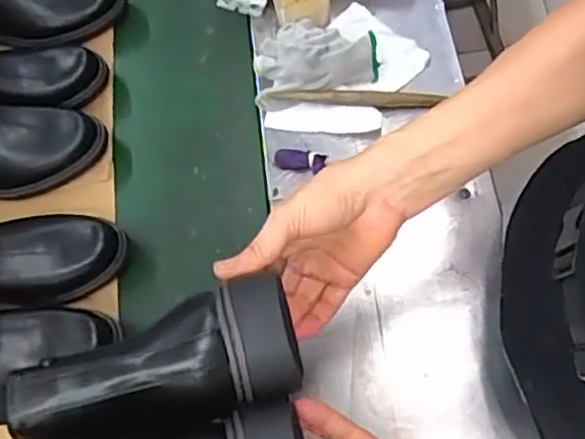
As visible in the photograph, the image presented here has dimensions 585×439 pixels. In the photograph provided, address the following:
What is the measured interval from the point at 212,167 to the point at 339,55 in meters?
0.191

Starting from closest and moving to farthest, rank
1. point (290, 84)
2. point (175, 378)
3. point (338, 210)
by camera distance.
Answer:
point (175, 378) → point (338, 210) → point (290, 84)

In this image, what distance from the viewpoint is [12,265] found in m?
0.651

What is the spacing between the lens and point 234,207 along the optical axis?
2.322 feet

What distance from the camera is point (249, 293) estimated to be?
0.385m

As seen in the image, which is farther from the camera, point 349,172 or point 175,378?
point 349,172

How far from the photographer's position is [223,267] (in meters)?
0.404

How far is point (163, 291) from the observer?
701 millimetres

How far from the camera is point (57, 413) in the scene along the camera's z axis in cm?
35.3

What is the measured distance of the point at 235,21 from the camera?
2.509 ft

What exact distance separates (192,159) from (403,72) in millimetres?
259

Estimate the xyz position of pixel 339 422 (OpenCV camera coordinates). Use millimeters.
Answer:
(28, 116, 387)

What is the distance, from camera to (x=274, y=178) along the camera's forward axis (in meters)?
0.680

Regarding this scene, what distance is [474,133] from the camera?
400 millimetres

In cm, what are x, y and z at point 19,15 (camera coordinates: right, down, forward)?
(-33.1, -25.0, 79.1)

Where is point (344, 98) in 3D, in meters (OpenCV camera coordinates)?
(0.057, -0.132, 0.688)

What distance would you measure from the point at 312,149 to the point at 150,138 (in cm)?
20.8

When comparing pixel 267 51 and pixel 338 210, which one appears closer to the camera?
pixel 338 210

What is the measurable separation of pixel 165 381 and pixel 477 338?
1.120 ft

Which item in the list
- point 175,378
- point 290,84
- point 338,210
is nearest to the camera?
point 175,378

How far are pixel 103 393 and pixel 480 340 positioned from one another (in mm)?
366

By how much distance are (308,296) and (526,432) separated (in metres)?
0.260
